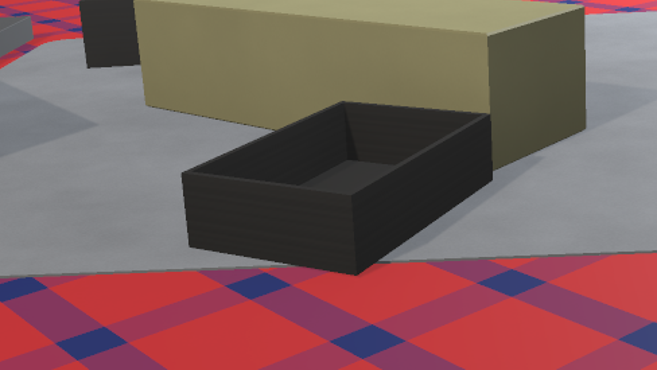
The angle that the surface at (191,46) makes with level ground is 90°.
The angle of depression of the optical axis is 18°.
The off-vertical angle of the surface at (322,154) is 0°.
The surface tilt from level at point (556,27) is 90°.
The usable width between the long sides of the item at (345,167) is 5.5 cm.
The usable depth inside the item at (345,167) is 2.2 cm.
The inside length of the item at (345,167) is 8.6 cm.
